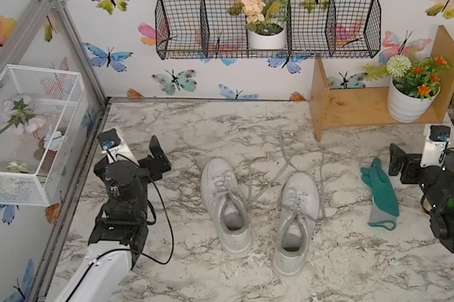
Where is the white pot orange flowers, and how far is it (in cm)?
(413, 84), 99.9 cm
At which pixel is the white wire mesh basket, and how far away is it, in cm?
(38, 115), 76.6 cm
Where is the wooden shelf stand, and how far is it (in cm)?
(332, 107), 113.0 cm
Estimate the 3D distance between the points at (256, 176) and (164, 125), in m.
0.352
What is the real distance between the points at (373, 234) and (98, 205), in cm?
72.3
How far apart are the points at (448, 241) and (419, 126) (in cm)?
56.6
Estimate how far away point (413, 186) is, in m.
1.027
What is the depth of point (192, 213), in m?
0.974
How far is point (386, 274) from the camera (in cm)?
87.5
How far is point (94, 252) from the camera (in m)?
0.564
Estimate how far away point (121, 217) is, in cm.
63.9
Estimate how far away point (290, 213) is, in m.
0.853
